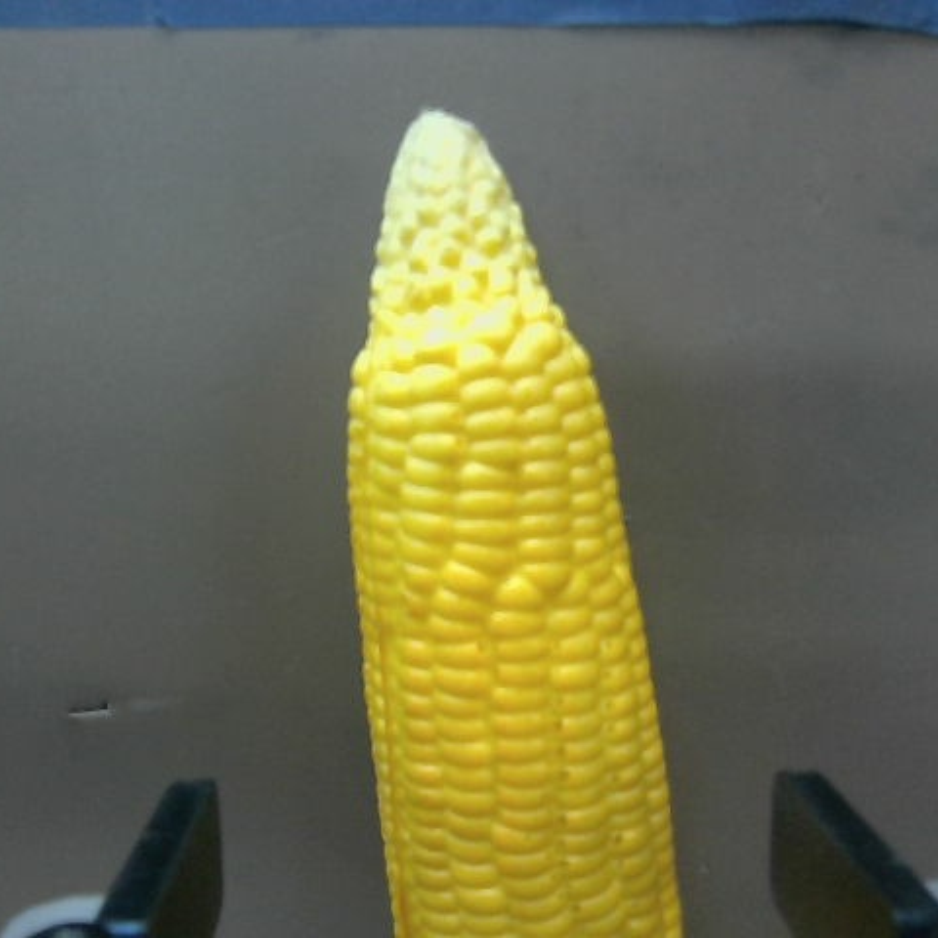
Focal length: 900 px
- The corn at (518, 753): lateral and vertical shift needed to align the TCP?
- right by 2 millimetres; up by 19 millimetres
